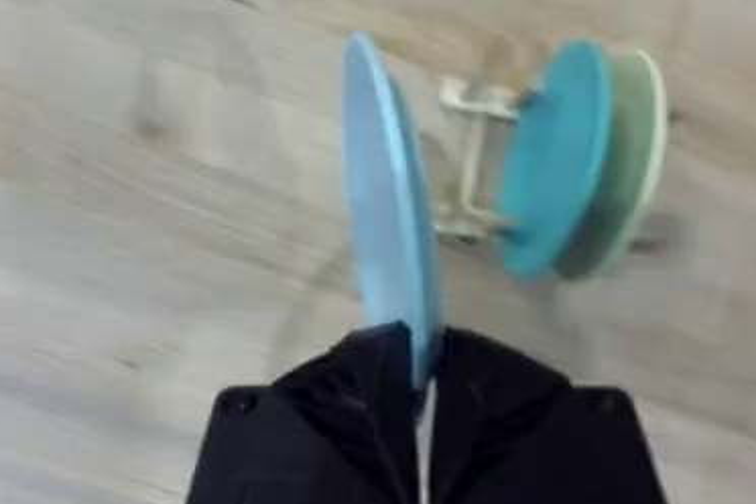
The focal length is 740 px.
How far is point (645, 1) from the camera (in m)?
0.42
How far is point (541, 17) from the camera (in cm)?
41.7
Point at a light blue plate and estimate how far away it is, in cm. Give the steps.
Position in the image: (561, 127)
Edge pixels: (529, 275), (581, 41)
Apparent size = √((581 - 529)² + (275 - 41)²) = 240 px
Physical size ≈ 10.9 cm
Distance = focal length · physical size / apparent size = 740 · 10.9 / 240 = 33.6 cm
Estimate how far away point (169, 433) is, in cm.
41.6
